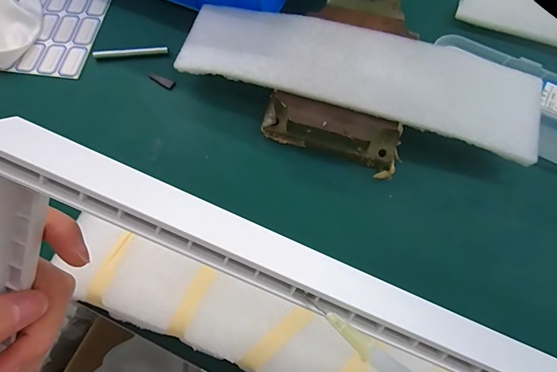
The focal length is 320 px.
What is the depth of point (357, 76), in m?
0.28
